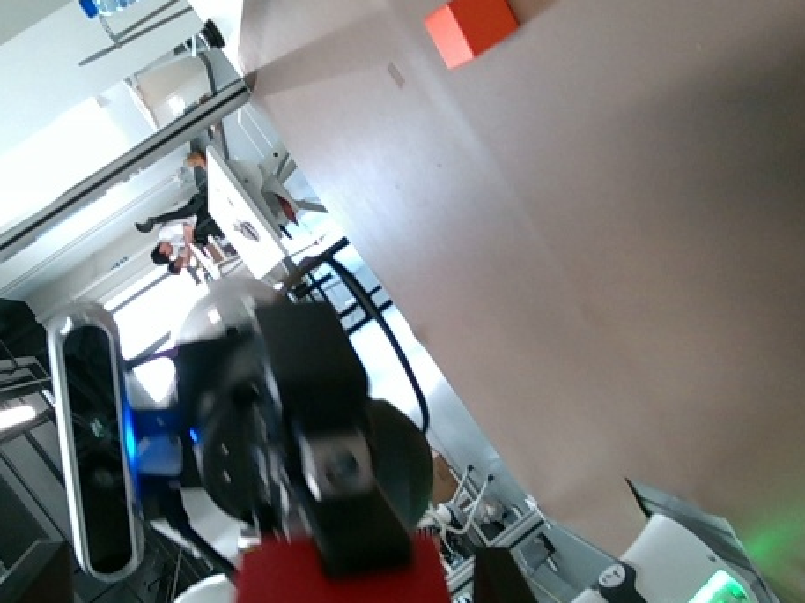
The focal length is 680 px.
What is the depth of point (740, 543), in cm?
77.0
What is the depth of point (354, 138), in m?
1.061
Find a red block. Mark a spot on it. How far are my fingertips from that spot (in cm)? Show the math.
Where the fingertips would meet: at (280, 561), depth ≈ 16.4 cm
Red block: at (474, 20), depth ≈ 55.3 cm
Forward = object depth - fingertip depth = 55.3 - 16.4 = 38.9 cm
Right of the fingertips ≈ 13.3 cm
Down from the fingertips ≈ -29.8 cm
Distance = √(forward² + right² + down²) = √(38.9² + 13.3² + (-29.8)²) = 50.8 cm
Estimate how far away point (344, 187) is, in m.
1.272
